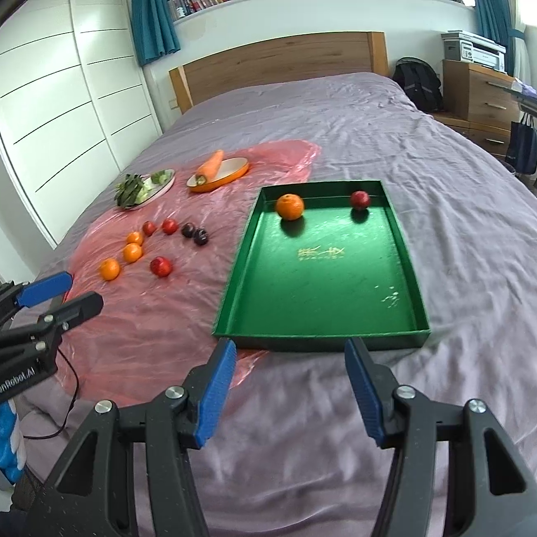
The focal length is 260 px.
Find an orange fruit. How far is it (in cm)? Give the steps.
Pixel: (289, 207)
Endpoints: (275, 207), (304, 207)
Size in the image = 304 - 275 = 29 px
Physical size: about 4.6 cm
Distance from the camera = focal length * physical size / size in the image = 260 * 4.6 / 29 = 41.2 cm
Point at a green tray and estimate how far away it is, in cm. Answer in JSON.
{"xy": [312, 282], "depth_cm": 31.8}
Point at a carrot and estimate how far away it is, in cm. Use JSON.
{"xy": [206, 172], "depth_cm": 56.5}
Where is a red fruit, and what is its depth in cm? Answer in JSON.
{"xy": [160, 265], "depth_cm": 37.5}
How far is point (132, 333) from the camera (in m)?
0.307
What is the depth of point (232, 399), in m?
0.229
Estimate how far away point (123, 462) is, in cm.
5.0
